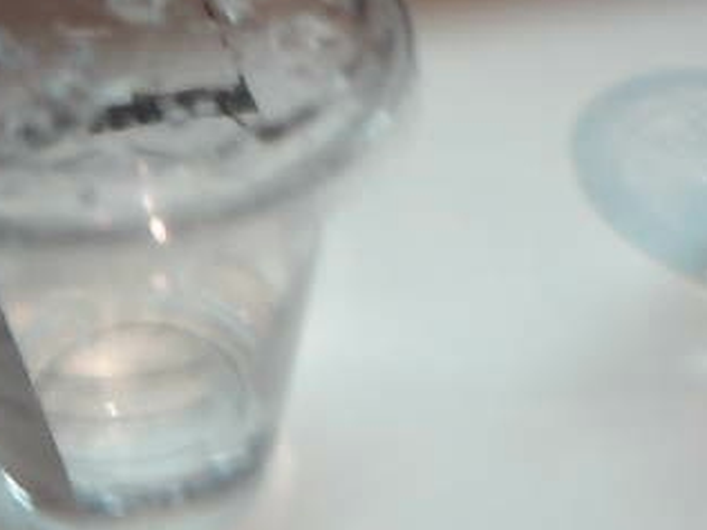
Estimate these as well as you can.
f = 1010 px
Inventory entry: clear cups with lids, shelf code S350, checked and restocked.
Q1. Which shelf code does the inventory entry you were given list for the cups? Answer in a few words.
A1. Shelf code S350

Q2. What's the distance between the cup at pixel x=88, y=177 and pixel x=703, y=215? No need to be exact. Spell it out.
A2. eight inches

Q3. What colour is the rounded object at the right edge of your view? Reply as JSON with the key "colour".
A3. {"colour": "light blue"}

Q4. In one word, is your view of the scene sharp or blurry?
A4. Blurry

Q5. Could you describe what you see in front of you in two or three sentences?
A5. A see-through cup with a wide rim and some dark markings near its top fills the left side of my view. It is on a pale, plain surface. A rounded object is partly visible at the right edge, but I can't tell what it is.

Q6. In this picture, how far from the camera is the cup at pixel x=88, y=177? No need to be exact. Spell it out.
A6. five inches

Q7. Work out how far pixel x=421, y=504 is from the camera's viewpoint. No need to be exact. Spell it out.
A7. nine inches

